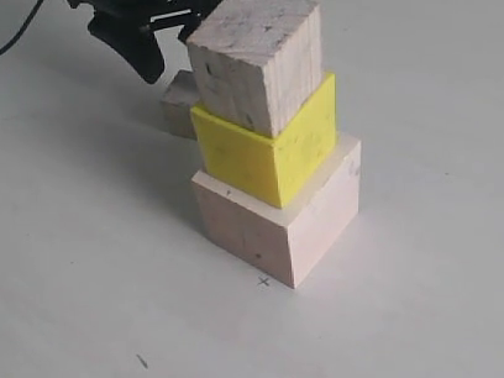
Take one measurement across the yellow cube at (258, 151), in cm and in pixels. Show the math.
Actual span ≈ 8.3 cm
Edge pixels: (205, 164), (335, 133)
Apparent span = √((335 − 205)² + (164 − 133)²) = 134 px
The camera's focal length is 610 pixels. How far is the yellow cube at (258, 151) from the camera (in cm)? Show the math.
Depth = focal length × actual span / apparent span = 610 × 8.3 / 134 = 37.8 cm
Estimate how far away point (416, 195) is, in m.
0.464
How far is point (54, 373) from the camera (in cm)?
45.3
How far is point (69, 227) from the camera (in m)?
0.521
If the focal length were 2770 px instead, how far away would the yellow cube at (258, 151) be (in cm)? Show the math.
Depth = focal length × actual span / apparent span = 2770 × 8.3 / 134 = 171.6 cm
